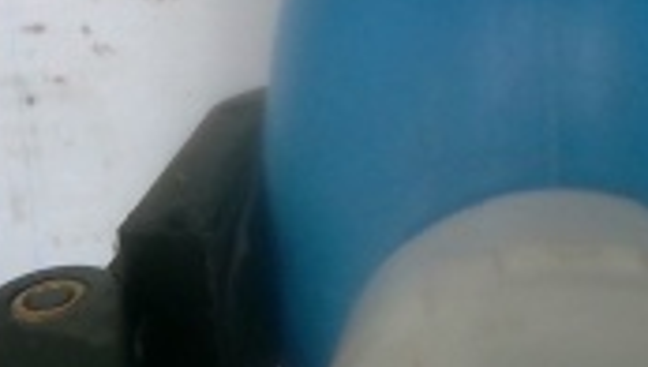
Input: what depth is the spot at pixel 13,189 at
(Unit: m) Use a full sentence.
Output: The camera is separated from the spot at pixel 13,189 by 0.390 meters.
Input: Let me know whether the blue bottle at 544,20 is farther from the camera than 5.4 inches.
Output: Nope.
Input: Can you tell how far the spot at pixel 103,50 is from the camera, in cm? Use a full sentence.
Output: Along the camera's viewing axis, the spot at pixel 103,50 is 36.3 centimeters out.
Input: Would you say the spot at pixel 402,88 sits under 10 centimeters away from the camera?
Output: Yep.
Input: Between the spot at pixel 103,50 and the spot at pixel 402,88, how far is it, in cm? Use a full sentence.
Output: The segment joining the spot at pixel 402,88 and the spot at pixel 103,50 has a length of 31.0 centimeters.
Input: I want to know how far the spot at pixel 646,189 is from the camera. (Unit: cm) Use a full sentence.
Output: The estimated depth of the spot at pixel 646,189 from the camera is 6.8 centimeters.
